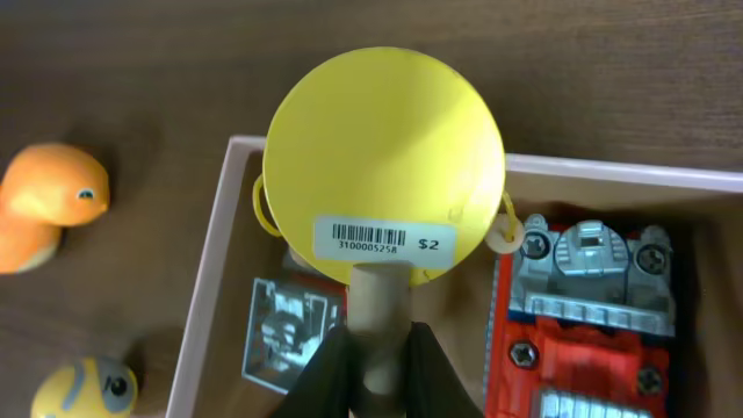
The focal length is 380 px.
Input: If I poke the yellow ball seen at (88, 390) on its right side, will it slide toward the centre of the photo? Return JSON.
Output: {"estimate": "no"}
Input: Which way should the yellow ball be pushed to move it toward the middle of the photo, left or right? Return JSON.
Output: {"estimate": "right"}
